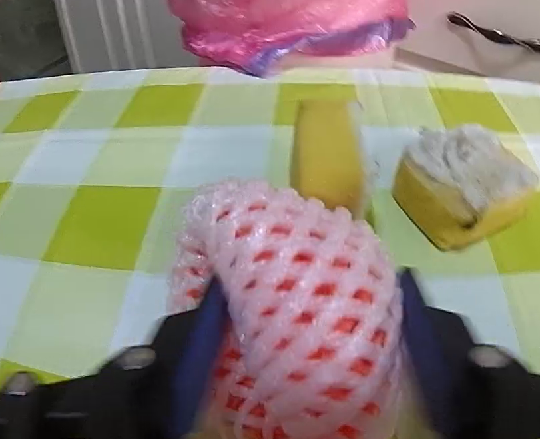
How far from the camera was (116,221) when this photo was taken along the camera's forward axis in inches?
8.19

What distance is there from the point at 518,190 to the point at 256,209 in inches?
5.18

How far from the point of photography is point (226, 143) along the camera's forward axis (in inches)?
9.73

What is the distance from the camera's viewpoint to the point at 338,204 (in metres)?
0.152

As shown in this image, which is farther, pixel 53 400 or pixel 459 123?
pixel 459 123

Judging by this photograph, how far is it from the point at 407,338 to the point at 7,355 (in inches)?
6.68

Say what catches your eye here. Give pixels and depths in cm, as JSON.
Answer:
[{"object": "pink-lined bin", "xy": [290, 7], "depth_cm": 28.3}]

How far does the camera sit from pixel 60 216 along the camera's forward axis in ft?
0.699

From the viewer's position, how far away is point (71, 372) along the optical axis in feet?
0.495

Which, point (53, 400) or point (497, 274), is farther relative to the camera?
point (497, 274)

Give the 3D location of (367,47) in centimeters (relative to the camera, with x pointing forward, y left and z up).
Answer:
(32.2, -8.2, 14.6)

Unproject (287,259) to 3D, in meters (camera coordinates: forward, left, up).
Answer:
(0.102, -0.004, -0.010)

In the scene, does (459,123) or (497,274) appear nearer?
(497,274)

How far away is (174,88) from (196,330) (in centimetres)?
24.7

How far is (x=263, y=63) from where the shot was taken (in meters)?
0.301

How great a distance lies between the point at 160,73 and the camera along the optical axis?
318mm

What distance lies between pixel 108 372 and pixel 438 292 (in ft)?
0.457

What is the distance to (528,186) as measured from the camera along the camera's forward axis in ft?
0.555
